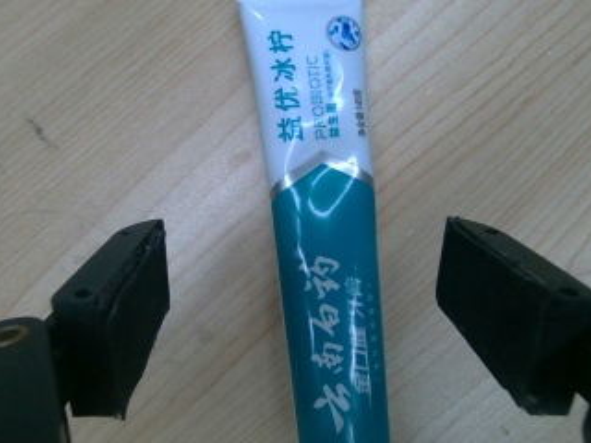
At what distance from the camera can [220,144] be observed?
5.79 inches

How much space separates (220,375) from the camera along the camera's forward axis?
15.0cm

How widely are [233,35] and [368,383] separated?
12.9 centimetres

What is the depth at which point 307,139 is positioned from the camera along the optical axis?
0.130 metres

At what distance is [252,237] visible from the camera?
0.487ft

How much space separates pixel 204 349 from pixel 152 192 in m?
0.063

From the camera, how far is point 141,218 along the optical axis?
147 millimetres

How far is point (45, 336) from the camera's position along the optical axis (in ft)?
0.194

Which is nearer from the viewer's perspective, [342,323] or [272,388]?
[342,323]

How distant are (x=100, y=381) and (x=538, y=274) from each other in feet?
0.258

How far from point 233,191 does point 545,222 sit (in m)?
0.114

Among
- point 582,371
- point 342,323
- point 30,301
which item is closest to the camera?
point 582,371

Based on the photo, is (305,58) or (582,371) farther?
(305,58)

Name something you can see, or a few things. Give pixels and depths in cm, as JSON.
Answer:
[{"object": "toothpaste tube", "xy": [324, 268], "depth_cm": 12.7}]

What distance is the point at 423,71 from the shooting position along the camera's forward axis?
0.149m

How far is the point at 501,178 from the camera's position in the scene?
15.1cm

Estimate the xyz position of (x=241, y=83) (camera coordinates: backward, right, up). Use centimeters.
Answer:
(-14.7, -2.0, 5.1)

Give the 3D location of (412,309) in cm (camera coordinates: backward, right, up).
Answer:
(-15.1, 4.3, -3.2)
